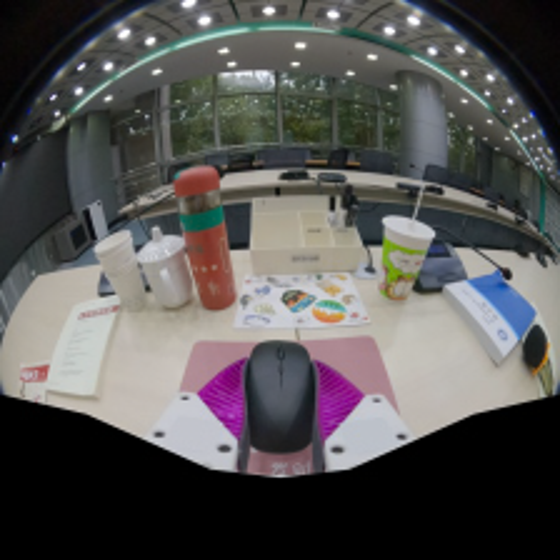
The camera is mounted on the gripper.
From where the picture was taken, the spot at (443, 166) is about 265.2 centimeters away.
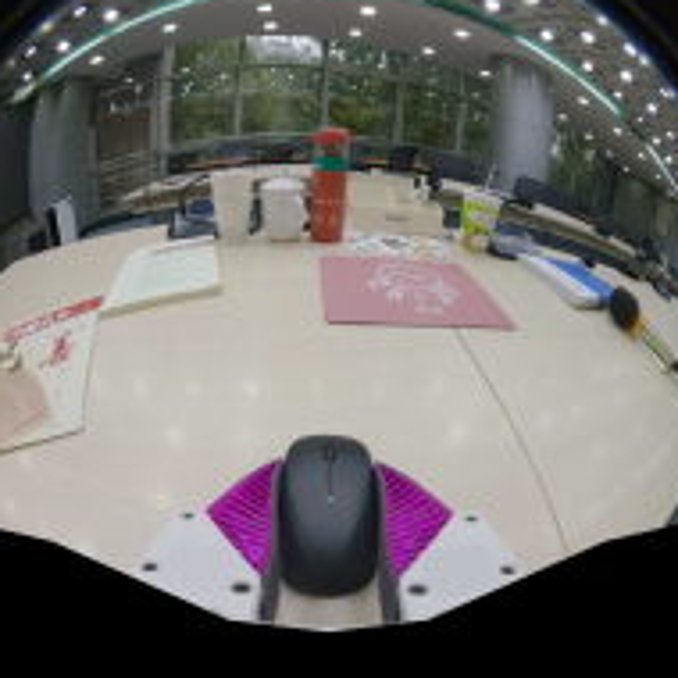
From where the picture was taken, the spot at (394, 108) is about 423.4 centimeters away.
